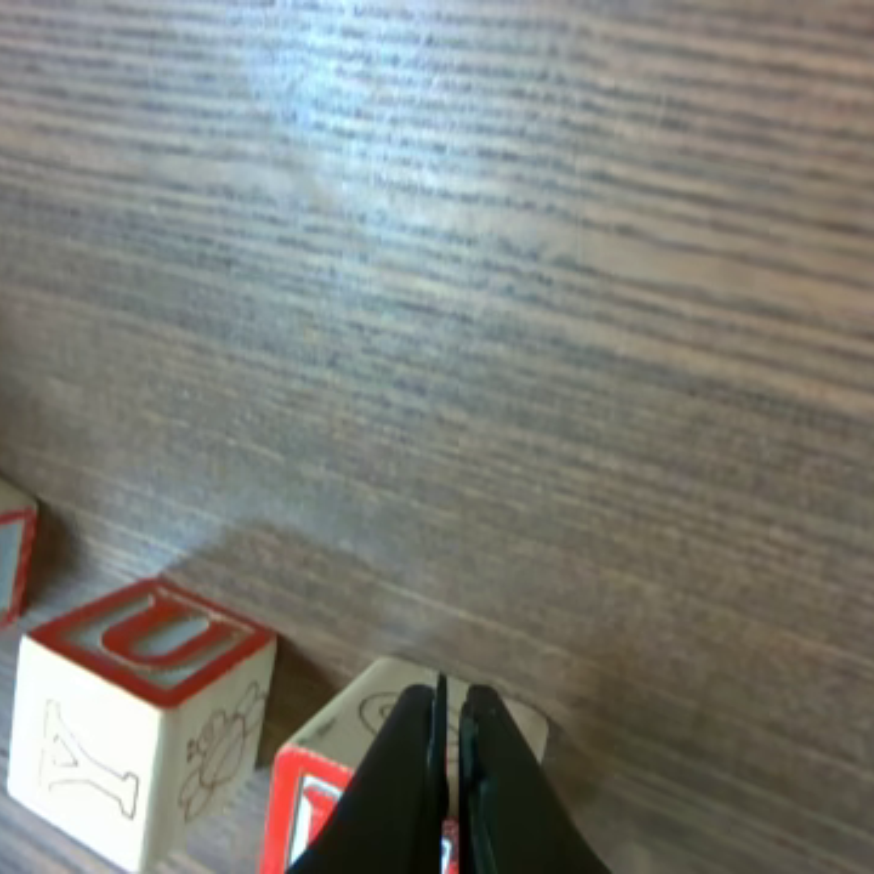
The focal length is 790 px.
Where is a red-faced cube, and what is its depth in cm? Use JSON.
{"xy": [144, 671], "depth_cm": 12.1}
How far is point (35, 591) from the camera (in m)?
0.162
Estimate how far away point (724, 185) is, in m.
0.101
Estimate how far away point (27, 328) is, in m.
0.152
